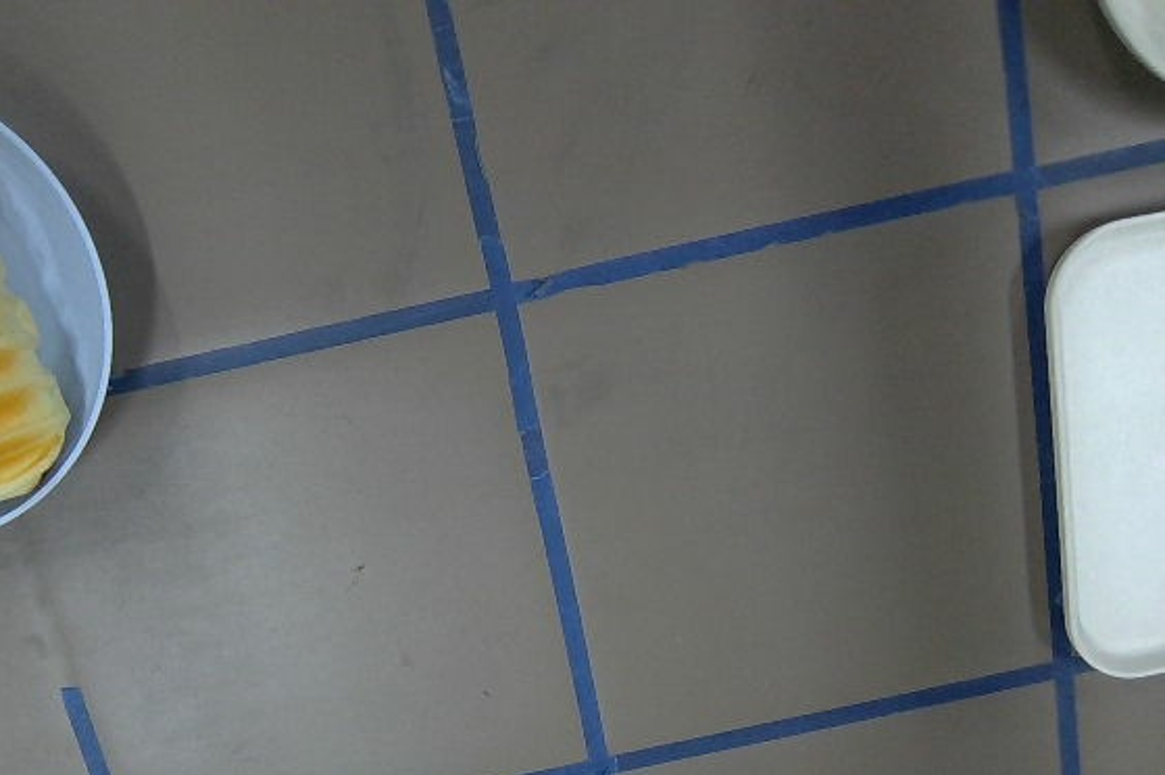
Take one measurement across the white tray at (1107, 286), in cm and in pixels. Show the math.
Real span: about 21.8 cm
Edge pixels: (1105, 226), (1105, 671)
Span in the image = 671 - 226 = 445 px
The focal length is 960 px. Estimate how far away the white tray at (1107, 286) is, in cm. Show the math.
Depth = focal length * real span / span in the image = 960 * 21.8 / 445 = 47.0 cm
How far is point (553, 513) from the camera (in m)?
0.46
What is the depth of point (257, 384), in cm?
44.1
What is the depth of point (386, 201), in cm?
42.3
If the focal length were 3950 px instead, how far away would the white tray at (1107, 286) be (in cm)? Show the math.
Depth = focal length * real span / span in the image = 3950 * 21.8 / 445 = 193.5 cm
